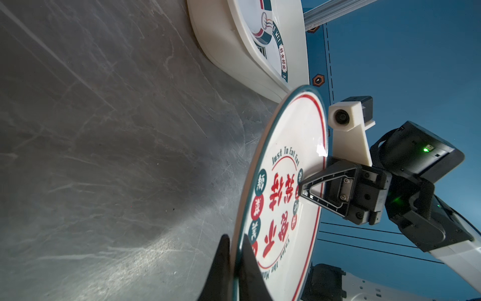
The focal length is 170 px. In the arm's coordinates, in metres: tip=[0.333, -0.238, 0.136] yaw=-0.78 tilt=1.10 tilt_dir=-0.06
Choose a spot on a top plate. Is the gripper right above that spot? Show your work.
Top plate: pixel (278, 218)
Where the gripper would land: (125, 218)
Gap right in the picture ≈ 0.081 m
Gap up in the picture ≈ -0.002 m
Picture right, in the arm's axes = (cos(yaw), sin(yaw)) = (cos(-0.78), sin(-0.78)) = (0.711, -0.703)
Picture up, in the arm's axes = (-sin(yaw), cos(yaw)) = (0.703, 0.711)
Move = gap right × picture right + gap up × picture up = 0.081 × (0.711, -0.703) + (-0.002) × (0.703, 0.711) = (0.056, -0.058) m
New position = tip + move = (0.333, -0.238) + (0.056, -0.058) = (0.389, -0.296) m
Distance to move = √(0.056² + (-0.058)²) = 0.081 m
Lined up (within 0.02 m)? 0.081 ≥ 0.02, so no
